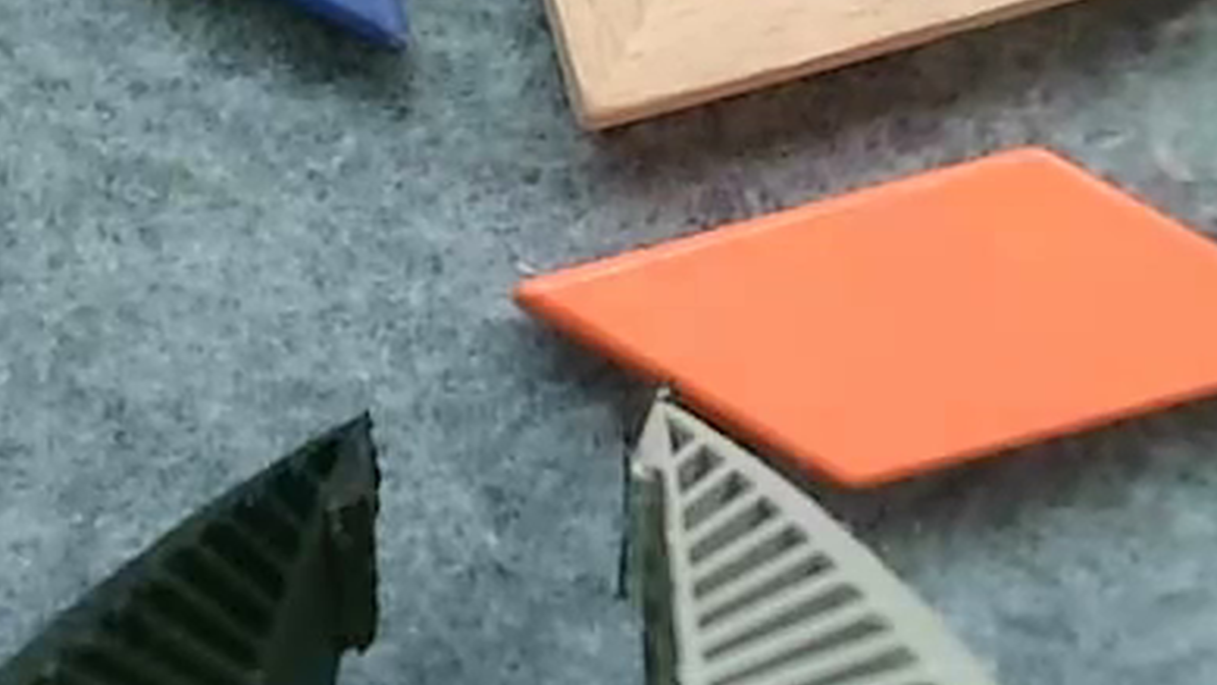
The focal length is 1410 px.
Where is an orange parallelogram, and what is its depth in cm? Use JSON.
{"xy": [905, 326], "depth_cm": 12.3}
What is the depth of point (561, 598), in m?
0.132
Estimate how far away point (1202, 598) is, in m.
0.130
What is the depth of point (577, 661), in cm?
13.2
